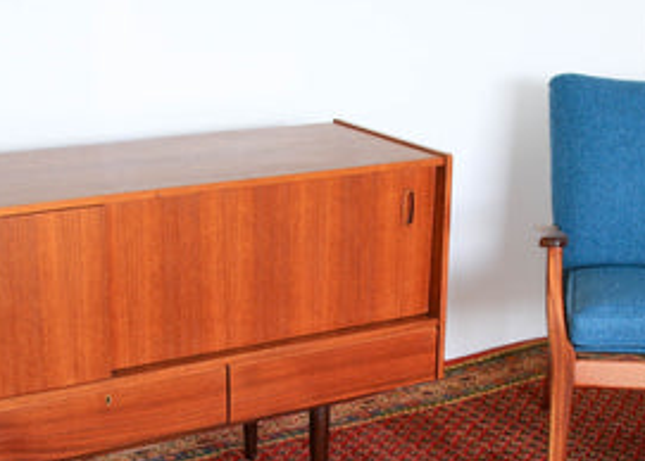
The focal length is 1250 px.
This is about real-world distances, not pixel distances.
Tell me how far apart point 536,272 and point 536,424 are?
66 centimetres

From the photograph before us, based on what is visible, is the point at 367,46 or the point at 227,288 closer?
the point at 227,288

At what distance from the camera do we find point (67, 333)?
2.34 m

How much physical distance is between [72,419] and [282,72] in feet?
3.81

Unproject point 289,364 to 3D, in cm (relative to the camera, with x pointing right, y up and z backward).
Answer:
(-7, -28, -259)

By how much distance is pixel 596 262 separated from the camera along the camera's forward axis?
10.6 ft

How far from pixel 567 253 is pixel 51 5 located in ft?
4.68

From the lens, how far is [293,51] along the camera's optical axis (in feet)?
10.4

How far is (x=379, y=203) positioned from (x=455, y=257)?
40.9 inches

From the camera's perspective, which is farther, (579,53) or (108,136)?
(579,53)

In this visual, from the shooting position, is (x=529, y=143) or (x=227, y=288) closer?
(x=227, y=288)

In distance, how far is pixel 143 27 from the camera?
2923 millimetres

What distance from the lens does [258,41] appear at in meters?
3.10

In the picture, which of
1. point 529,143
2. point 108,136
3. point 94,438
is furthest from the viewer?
point 529,143

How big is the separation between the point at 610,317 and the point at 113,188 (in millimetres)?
1157

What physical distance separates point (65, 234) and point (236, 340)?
0.45 meters

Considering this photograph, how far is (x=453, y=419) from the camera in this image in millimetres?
3284

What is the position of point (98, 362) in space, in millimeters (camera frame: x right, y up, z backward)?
(-432, -255, -2383)

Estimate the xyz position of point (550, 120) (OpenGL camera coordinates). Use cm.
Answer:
(59, 28, -328)

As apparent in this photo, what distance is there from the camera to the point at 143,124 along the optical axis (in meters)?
2.97

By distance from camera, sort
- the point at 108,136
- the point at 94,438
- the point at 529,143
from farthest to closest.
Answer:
the point at 529,143, the point at 108,136, the point at 94,438

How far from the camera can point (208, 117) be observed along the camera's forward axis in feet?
10.1

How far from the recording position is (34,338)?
2305mm
